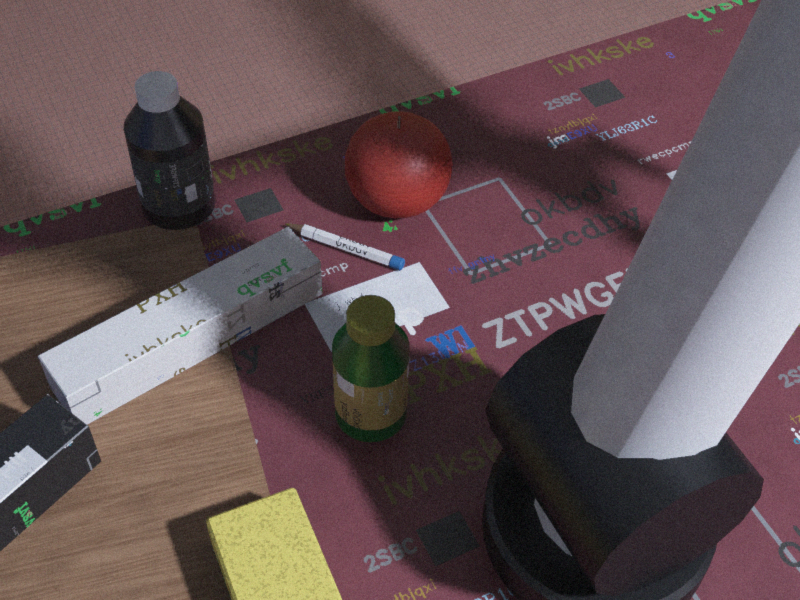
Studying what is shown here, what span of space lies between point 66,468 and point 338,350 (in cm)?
18.8

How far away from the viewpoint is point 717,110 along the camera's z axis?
1.538 ft

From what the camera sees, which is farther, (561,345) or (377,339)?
(377,339)

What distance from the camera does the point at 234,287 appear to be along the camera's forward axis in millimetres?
778

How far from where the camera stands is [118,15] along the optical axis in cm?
205.4

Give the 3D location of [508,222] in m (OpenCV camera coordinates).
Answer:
(0.086, -0.061, 0.877)

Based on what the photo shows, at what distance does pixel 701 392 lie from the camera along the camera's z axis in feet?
1.746

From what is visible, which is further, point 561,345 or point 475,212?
point 475,212

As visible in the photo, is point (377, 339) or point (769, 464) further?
point (769, 464)

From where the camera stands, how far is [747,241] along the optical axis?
470 mm

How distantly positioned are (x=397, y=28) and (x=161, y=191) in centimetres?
129.6

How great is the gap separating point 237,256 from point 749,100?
0.437 m

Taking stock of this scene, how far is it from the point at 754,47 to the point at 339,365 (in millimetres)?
340

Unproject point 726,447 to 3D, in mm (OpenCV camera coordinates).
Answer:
(172, 78, 585)

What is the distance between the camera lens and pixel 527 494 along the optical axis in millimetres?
683

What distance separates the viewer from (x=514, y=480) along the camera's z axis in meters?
0.689

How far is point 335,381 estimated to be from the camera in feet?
2.352
